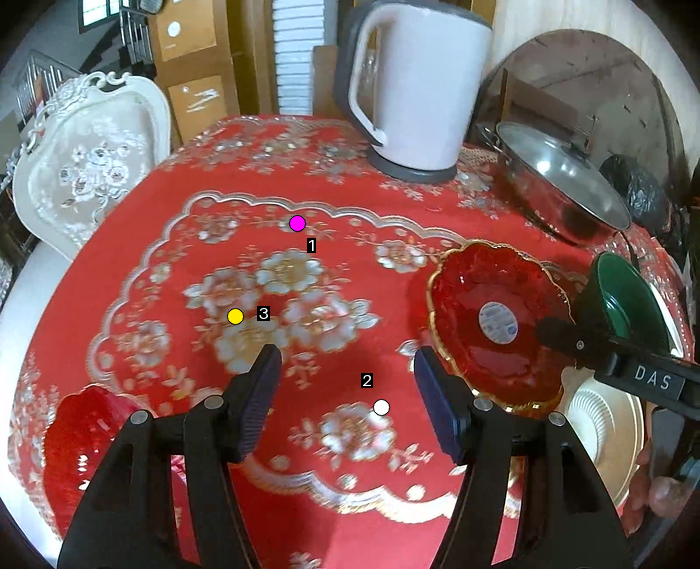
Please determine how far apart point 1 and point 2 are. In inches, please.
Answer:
7.8 inches
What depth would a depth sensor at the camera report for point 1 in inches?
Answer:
11.0 inches
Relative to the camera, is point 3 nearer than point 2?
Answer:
No
